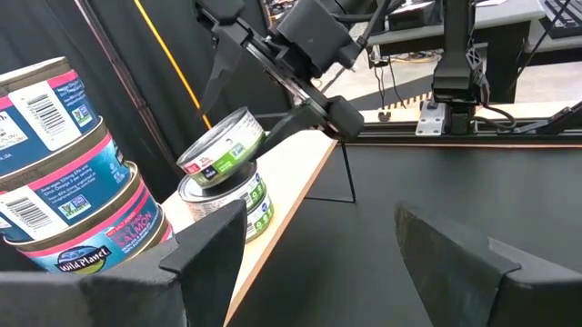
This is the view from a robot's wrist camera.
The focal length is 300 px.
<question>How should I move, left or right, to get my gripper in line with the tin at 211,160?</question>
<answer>Left!</answer>
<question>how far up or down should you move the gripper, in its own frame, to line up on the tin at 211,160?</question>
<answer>2.7 centimeters down</answer>
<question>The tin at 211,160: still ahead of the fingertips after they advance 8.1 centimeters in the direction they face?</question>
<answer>yes</answer>
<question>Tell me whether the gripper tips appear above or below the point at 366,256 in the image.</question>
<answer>Above</answer>
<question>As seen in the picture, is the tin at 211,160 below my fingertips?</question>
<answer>No</answer>
